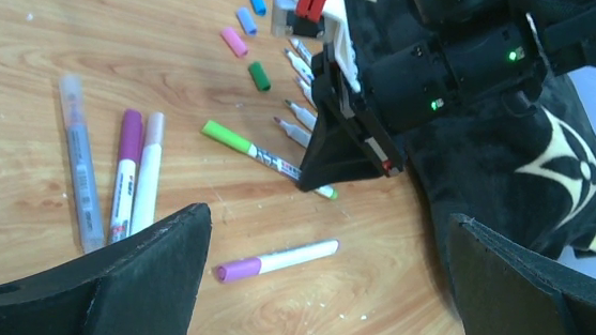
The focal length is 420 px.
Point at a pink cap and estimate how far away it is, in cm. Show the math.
Location: (247, 268)
Edges: (216, 274), (260, 265)
Apparent span = sqrt((260 - 216)^2 + (274 - 265)^2) = 45 px
Real span ≈ 3.2 cm
Depth = focal length * real span / apparent span = 420 * 3.2 / 45 = 29.9 cm
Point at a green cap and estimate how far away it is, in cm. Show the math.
Location: (213, 128)
Edges: (205, 125), (249, 147)
Apparent span = sqrt((249 - 205)^2 + (147 - 125)^2) = 49 px
Real span ≈ 4.0 cm
Depth = focal length * real span / apparent span = 420 * 4.0 / 49 = 34.3 cm
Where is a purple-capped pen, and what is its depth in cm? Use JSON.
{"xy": [133, 125], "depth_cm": 28.3}
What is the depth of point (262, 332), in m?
0.282
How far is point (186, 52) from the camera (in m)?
0.371
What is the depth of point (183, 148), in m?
0.315
